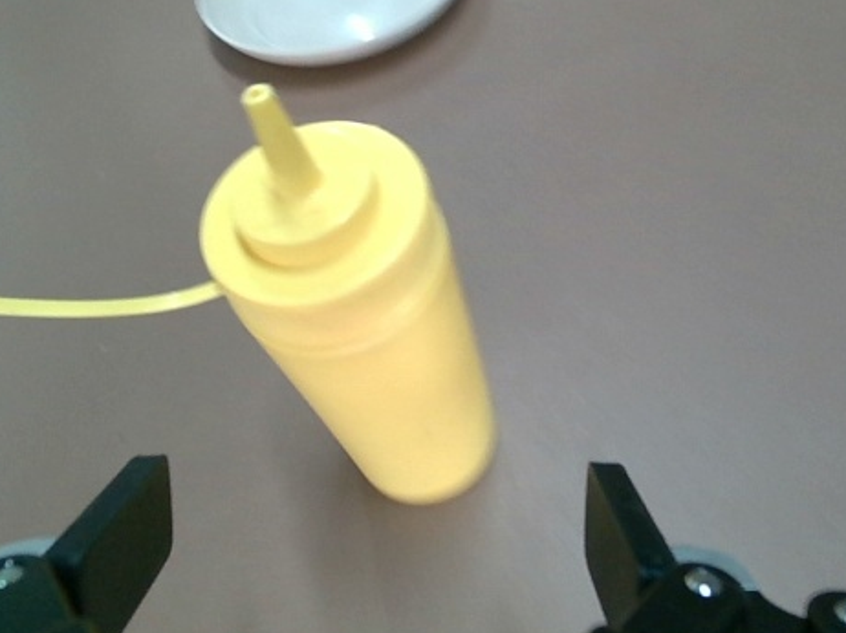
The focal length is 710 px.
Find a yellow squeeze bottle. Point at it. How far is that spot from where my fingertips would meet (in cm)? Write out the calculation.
Where the fingertips would meet: pixel (384, 478), depth ≈ 16.4 cm
Yellow squeeze bottle: pixel (323, 235), depth ≈ 16.4 cm
Forward = object depth − fingertip depth = 16.4 − 16.4 = 0.0 cm
Right of the fingertips ≈ -1.4 cm
Down from the fingertips ≈ -5.6 cm
Total distance = √(forward² + right² + down²) = √(0.0² + (-1.4)² + (-5.6)²) = 5.8 cm
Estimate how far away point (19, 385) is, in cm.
36.0
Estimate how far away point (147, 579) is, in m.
0.138
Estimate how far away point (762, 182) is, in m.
0.355
